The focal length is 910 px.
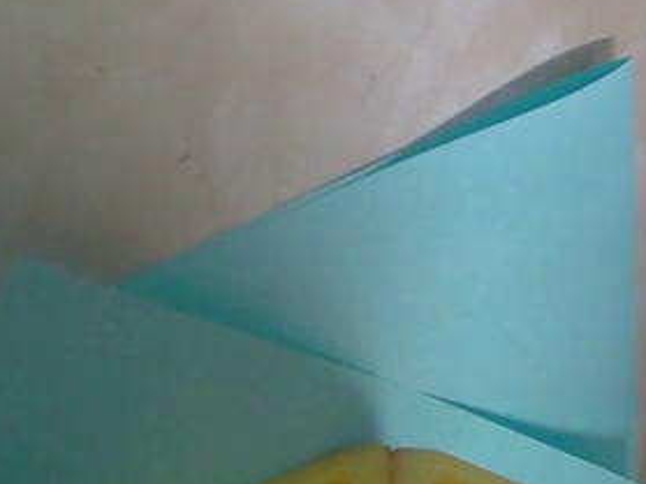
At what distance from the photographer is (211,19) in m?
0.071

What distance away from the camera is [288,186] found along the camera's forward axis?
3.17 inches

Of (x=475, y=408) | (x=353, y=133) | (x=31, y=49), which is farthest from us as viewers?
(x=475, y=408)

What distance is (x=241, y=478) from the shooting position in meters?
0.084

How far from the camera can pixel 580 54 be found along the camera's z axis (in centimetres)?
10.4

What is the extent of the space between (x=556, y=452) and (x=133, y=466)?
2.51 inches

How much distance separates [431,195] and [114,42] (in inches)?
1.51

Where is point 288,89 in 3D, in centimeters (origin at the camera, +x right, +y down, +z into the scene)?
(-0.3, -1.3, 7.8)

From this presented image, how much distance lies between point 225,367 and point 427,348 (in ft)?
0.087

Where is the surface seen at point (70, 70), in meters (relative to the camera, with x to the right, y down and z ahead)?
(-0.018, -0.012, 0.065)

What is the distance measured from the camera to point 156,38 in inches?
2.69

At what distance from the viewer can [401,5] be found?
0.274ft

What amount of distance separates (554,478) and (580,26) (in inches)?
2.31

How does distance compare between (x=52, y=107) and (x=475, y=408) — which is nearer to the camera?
(x=52, y=107)

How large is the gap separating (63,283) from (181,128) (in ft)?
0.048

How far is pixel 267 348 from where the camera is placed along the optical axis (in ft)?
0.272

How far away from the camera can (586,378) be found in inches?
4.79

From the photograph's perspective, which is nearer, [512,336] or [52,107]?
[52,107]

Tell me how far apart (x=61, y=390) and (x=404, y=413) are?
39mm

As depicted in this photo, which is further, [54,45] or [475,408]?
[475,408]

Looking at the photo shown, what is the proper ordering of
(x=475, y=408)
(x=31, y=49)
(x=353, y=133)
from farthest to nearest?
(x=475, y=408), (x=353, y=133), (x=31, y=49)

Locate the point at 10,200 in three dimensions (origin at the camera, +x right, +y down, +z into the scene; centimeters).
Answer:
(-2.2, -0.3, 6.5)

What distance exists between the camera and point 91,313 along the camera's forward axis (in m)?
0.071
